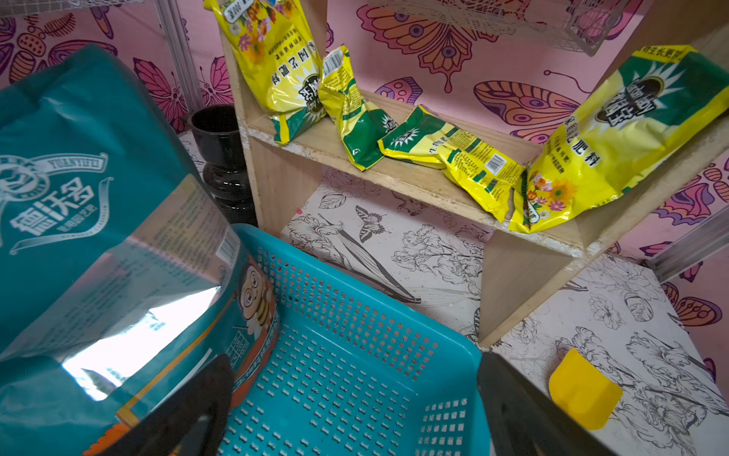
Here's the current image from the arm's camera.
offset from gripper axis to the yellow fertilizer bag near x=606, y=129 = right 19.6 cm; up 6.0 cm
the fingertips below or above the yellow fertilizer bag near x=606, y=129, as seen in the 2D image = below
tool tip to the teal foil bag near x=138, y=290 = 18.5 cm
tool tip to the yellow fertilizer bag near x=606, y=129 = 25.5 cm
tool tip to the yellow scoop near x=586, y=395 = 43.4 cm
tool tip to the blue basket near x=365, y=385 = 27.5 cm
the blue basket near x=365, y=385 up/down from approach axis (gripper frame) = down 23.3 cm
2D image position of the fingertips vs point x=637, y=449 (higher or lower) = higher
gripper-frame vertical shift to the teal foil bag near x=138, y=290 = down 3.6 cm
